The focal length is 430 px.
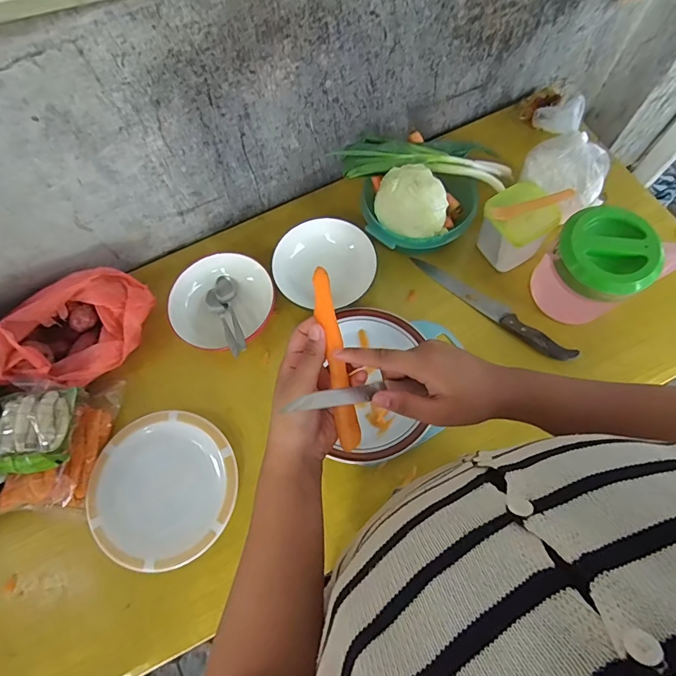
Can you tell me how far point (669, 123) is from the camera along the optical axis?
41.80 inches

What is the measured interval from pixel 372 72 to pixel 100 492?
2.473 feet

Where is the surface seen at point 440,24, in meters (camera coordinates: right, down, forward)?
(0.156, -0.476, 0.665)

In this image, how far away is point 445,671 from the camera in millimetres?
183

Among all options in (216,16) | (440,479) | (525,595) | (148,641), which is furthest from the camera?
(148,641)

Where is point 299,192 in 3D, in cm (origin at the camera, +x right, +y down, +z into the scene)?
(-7.3, -27.7, 83.4)

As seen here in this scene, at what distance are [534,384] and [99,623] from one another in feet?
2.163

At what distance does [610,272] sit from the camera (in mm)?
593

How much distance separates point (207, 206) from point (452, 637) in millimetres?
733

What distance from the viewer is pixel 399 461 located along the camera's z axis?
0.635 meters

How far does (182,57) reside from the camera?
53.9 centimetres

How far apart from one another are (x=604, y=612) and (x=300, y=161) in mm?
757

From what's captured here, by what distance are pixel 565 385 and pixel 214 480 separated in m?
0.487

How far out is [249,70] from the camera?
1.934ft

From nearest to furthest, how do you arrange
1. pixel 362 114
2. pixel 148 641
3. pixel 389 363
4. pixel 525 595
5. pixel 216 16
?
pixel 525 595, pixel 389 363, pixel 216 16, pixel 148 641, pixel 362 114

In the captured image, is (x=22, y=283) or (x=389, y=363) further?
(x=22, y=283)

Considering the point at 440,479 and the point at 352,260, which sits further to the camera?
the point at 352,260

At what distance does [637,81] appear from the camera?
0.941 metres

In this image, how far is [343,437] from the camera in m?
0.406

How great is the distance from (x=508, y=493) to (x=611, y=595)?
71 mm

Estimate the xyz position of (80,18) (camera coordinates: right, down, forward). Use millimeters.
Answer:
(-266, -330, 462)

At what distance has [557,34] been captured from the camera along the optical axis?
79.2 cm

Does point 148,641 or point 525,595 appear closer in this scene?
point 525,595
